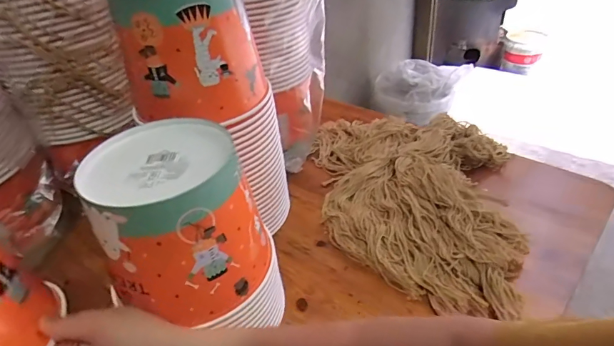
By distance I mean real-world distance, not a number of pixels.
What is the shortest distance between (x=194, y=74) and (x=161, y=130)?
6.5 centimetres

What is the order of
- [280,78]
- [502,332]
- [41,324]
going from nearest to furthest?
[502,332]
[41,324]
[280,78]

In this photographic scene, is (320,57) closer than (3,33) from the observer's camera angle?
No

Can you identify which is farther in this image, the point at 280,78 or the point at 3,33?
the point at 280,78

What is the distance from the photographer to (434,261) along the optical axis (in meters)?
0.482

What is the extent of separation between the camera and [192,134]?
392mm

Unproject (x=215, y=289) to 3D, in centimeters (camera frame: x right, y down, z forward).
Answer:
(-7.9, 10.0, 35.8)

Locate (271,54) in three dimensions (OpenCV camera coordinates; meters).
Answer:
(-0.050, -0.167, 0.585)

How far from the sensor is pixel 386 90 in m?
1.470

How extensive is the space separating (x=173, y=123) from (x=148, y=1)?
0.112m

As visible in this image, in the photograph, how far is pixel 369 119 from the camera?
79.3 cm

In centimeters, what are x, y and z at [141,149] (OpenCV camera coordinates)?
(-15.2, -2.1, 38.0)

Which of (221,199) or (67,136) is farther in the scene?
(67,136)

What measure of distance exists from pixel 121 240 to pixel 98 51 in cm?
31.4

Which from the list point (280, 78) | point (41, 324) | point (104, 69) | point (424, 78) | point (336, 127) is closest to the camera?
point (41, 324)

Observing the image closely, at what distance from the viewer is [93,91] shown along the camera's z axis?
53.1 cm

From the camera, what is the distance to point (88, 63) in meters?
0.516

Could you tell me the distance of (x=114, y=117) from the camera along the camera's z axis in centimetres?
56.6

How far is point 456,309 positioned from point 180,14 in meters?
0.406

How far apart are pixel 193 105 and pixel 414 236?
29.6 centimetres

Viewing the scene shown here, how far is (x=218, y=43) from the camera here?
410mm

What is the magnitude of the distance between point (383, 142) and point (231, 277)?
0.368 metres

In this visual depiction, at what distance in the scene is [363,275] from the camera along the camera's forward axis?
49.4 cm
